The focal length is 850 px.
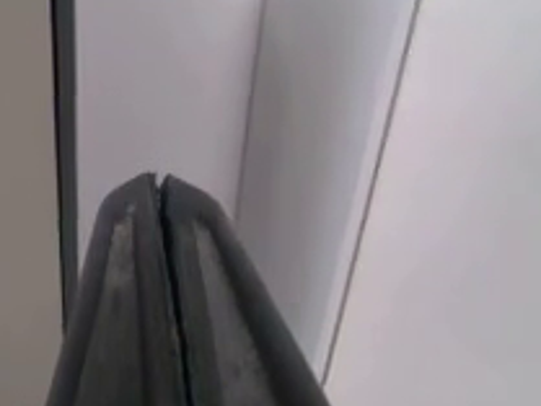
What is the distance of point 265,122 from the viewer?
2.340ft

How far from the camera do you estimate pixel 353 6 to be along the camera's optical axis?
50.4cm

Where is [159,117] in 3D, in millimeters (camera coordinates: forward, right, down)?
(752, -99, -75)

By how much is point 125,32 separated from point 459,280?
1.068ft

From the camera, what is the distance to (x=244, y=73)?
745mm

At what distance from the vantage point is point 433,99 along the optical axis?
476mm

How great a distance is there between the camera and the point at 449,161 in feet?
1.656

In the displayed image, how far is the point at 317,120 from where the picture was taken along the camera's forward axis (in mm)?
573

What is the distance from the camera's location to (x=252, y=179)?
2.501 feet

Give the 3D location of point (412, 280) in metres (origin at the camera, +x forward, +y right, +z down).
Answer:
(0.562, 0.084, 0.049)

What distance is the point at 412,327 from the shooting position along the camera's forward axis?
1.938ft

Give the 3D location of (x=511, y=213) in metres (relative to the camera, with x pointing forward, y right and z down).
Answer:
(0.543, 0.136, 0.007)

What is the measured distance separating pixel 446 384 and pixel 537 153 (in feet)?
0.656

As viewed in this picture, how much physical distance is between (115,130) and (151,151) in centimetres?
4.0

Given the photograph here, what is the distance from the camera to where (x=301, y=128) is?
613 mm
